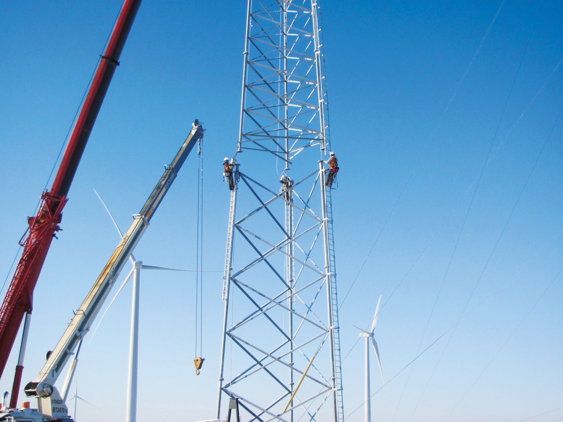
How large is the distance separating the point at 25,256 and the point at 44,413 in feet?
27.3

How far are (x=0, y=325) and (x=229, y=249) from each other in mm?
12613

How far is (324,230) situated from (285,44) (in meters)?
14.1

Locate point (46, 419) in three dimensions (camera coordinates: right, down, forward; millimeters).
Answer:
(-11513, 10239, 27516)

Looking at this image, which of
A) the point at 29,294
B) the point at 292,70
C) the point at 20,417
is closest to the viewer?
the point at 20,417

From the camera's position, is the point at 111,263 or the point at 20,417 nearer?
the point at 20,417

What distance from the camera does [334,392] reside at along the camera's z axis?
29.4 meters

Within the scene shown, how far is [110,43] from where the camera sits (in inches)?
1368

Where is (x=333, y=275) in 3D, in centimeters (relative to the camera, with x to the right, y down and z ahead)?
(295, 365, 3175)

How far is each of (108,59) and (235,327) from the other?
59.7 feet

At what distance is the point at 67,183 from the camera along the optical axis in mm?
32469

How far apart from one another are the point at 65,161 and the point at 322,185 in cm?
1511

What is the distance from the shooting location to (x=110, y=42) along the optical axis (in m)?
34.8

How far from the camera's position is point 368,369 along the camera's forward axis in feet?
141

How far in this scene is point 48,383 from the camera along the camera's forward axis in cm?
2927

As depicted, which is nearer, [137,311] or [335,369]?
[335,369]

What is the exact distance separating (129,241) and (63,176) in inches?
213

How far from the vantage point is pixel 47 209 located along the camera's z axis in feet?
104

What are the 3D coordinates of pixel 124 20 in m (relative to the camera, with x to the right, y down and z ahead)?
(-9.85, -11.97, 35.22)

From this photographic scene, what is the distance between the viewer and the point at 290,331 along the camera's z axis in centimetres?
3238

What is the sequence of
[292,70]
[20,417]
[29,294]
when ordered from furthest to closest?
[292,70] → [29,294] → [20,417]

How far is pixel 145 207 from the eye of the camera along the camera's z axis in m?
34.9

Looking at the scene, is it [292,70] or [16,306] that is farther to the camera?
[292,70]
